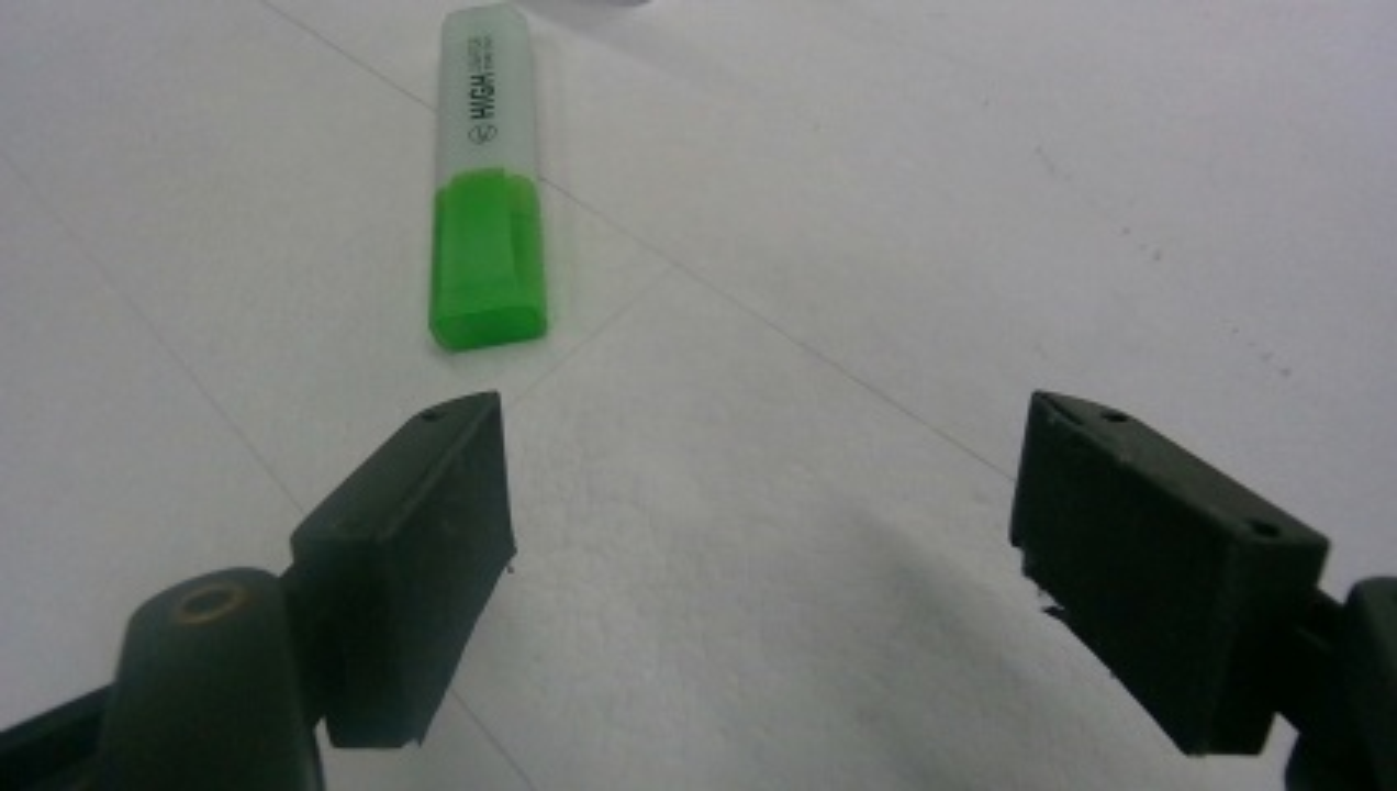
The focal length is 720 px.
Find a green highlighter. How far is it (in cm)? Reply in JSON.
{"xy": [485, 229], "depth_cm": 15.6}
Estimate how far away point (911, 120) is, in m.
0.193
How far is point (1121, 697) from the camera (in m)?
0.115
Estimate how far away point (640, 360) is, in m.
0.154
